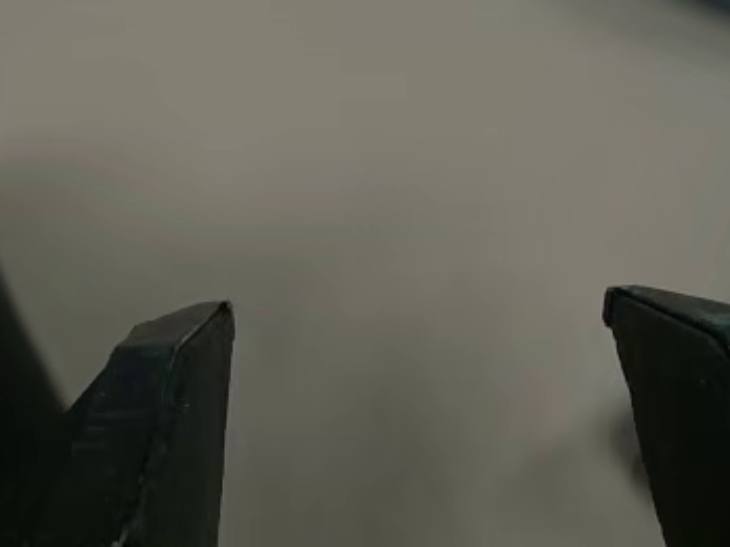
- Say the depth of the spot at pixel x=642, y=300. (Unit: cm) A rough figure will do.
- Roughly 10 cm
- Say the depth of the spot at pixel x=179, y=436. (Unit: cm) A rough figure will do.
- Roughly 7 cm
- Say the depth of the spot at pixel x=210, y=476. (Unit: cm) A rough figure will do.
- Roughly 9 cm
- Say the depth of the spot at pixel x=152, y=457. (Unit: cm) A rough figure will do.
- Roughly 7 cm
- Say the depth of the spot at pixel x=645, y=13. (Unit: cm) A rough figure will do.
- Roughly 28 cm
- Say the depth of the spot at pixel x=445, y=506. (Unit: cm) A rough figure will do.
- Roughly 16 cm
